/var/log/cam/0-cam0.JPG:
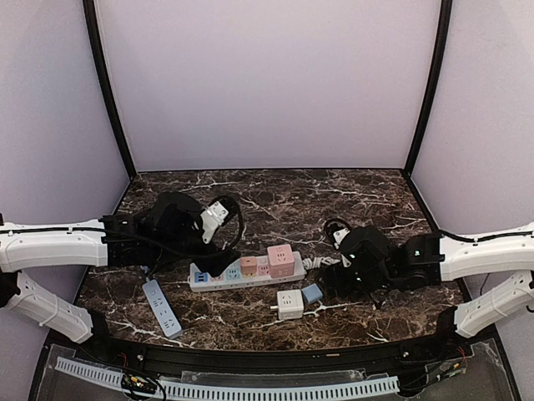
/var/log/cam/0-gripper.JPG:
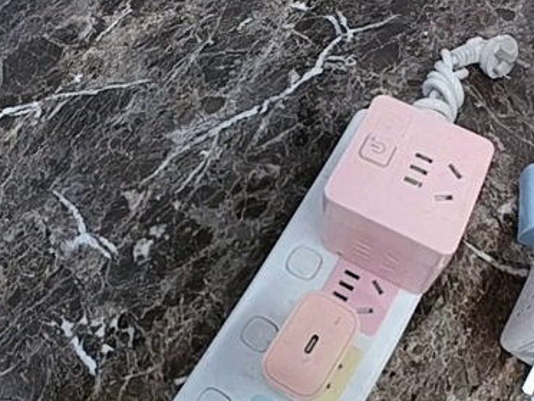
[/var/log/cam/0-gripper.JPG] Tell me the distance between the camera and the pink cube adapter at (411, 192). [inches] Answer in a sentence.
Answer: As far as I can tell, the pink cube adapter at (411, 192) is 7.6 in from the camera.
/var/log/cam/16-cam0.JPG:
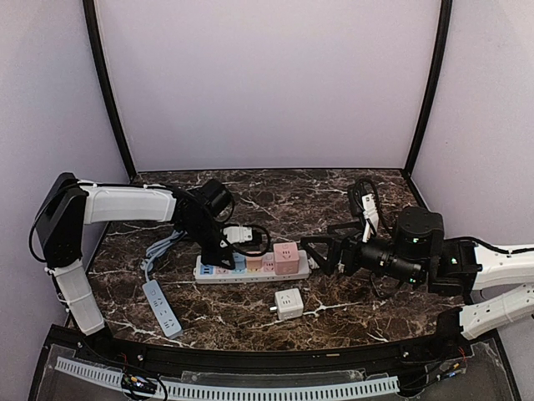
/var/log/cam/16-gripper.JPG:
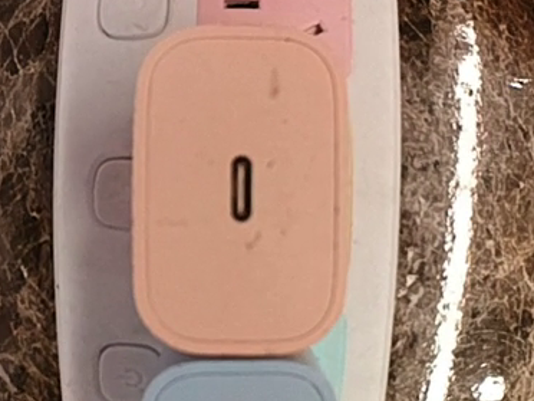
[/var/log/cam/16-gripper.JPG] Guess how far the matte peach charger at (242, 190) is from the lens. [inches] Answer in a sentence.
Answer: Seen from the camera, the matte peach charger at (242, 190) lies at a depth of 2.4 in.
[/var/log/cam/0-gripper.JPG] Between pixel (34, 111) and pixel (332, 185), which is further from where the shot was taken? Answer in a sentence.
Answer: Of the pair pixel (332, 185) and pixel (34, 111), the one farther out is pixel (34, 111).
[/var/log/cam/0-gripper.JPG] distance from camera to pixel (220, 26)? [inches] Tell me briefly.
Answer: The depth of pixel (220, 26) is 14.4 in.
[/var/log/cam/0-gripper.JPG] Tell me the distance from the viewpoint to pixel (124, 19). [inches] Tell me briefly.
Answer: The picture puts pixel (124, 19) at a depth of 15.1 in.
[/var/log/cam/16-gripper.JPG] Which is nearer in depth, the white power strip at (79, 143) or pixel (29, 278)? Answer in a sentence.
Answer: Of the white power strip at (79, 143) and pixel (29, 278), the lower depth value goes to the white power strip at (79, 143).
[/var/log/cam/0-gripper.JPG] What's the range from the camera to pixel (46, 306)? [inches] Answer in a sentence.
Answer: The estimated depth of pixel (46, 306) from the camera is 10.9 in.
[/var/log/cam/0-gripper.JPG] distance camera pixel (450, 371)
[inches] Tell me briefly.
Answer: In camera coordinates, pixel (450, 371) has a depth of 9.5 in.
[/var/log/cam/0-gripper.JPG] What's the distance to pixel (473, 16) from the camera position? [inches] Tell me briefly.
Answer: From the lens, pixel (473, 16) is about 13.8 in away.
